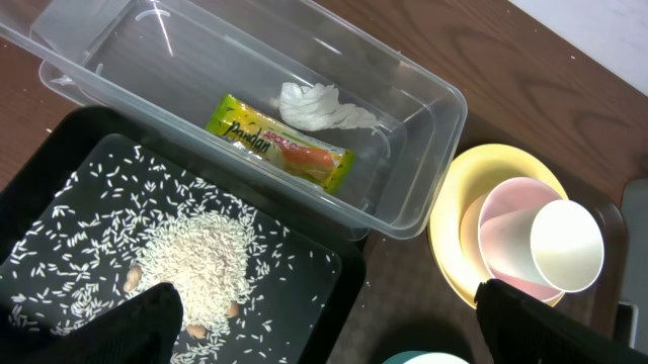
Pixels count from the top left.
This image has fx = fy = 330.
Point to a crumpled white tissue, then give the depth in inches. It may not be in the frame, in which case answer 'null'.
(322, 106), 12 in
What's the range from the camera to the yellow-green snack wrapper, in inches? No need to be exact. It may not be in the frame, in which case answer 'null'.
12 in.
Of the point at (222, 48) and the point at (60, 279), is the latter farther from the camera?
Nope.
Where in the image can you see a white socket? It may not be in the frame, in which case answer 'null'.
null
